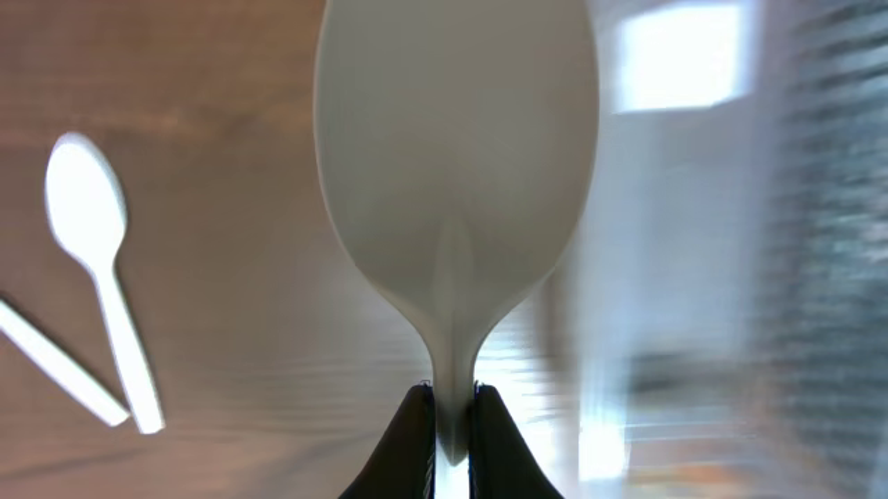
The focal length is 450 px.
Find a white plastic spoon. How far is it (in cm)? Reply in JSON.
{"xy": [85, 196], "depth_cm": 22.8}
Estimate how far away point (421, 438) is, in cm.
7.0
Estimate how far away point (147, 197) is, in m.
0.232
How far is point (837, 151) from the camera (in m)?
0.232
